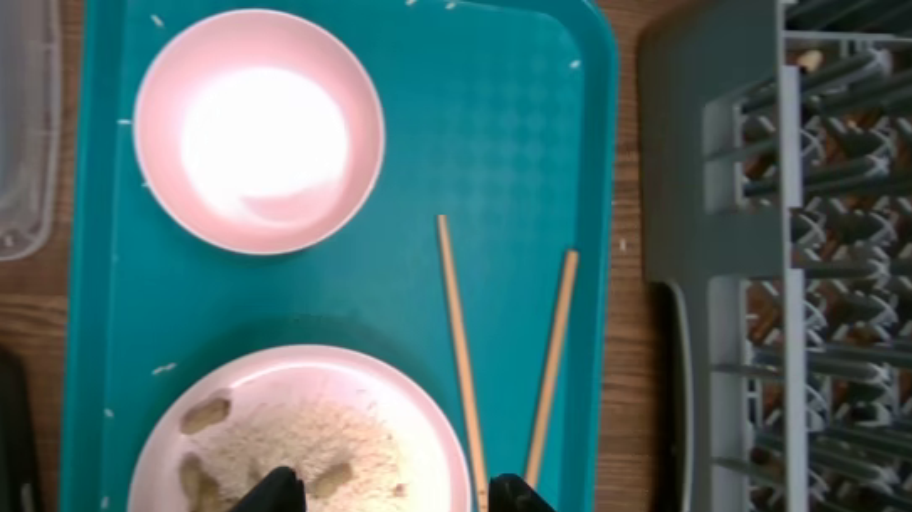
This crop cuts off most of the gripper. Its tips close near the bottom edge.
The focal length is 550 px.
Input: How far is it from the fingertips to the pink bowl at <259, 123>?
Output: Approximately 256 mm.
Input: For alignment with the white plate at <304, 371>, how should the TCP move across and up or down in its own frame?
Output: Left 53 mm, then down 101 mm.
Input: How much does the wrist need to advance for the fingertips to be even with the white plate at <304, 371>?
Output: Approximately 193 mm.
